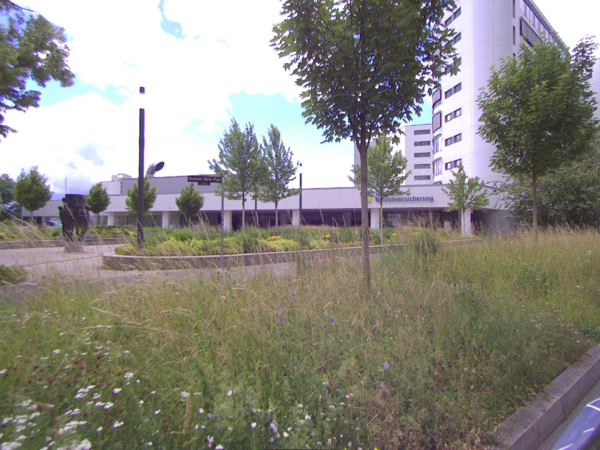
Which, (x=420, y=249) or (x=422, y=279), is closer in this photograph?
(x=422, y=279)

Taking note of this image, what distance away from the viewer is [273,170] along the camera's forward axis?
74.9 feet

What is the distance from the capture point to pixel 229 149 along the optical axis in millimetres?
19612

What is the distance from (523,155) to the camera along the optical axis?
40.0 ft

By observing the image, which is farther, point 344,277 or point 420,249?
point 420,249

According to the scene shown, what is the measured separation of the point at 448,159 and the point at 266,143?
37004 millimetres

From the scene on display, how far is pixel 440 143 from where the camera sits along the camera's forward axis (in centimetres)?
5401

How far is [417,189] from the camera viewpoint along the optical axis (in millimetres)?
41374

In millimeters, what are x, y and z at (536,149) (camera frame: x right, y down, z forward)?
(6749, -2073, 10595)

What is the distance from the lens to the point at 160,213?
57.0 m

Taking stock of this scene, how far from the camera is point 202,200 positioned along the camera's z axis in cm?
4211

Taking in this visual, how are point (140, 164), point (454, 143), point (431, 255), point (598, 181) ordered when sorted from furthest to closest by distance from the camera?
point (454, 143) > point (598, 181) > point (140, 164) > point (431, 255)

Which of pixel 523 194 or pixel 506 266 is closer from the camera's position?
pixel 506 266

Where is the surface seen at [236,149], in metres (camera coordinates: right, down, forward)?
(-3.26, -3.74, 19.09)

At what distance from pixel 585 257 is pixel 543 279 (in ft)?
5.17

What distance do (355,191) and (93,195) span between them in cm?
2764

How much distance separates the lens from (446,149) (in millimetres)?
52199

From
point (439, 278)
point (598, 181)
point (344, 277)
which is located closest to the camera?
point (439, 278)

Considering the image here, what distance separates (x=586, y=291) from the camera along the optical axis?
580cm

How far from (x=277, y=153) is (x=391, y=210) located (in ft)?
96.7

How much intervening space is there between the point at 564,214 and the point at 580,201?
1.74 metres

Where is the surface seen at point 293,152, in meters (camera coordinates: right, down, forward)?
(-0.42, -4.35, 23.07)

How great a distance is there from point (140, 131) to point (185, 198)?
28.9m
